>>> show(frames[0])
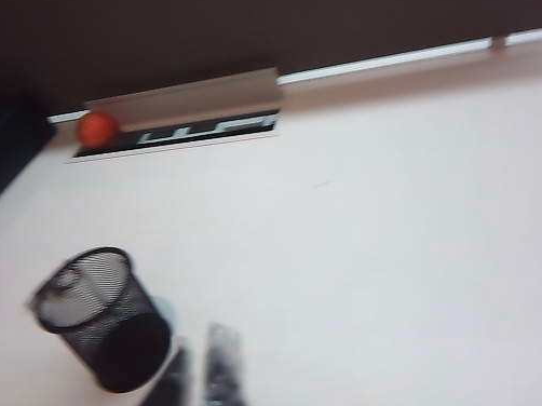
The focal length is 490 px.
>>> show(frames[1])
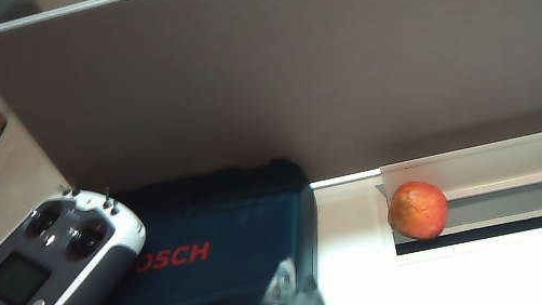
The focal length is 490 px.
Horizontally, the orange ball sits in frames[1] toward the right.
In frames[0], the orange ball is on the left.
